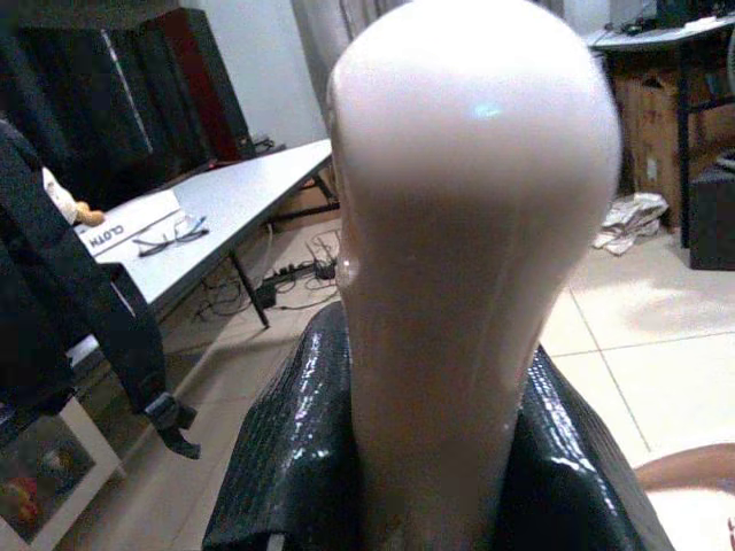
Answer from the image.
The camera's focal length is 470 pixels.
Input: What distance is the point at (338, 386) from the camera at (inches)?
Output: about 2.4 in
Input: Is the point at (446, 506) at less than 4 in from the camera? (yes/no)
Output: yes
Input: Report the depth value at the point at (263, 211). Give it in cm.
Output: about 83.8 cm
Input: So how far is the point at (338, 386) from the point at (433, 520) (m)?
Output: about 0.022 m
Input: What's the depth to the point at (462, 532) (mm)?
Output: about 62 mm
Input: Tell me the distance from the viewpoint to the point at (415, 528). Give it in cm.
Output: about 6.2 cm
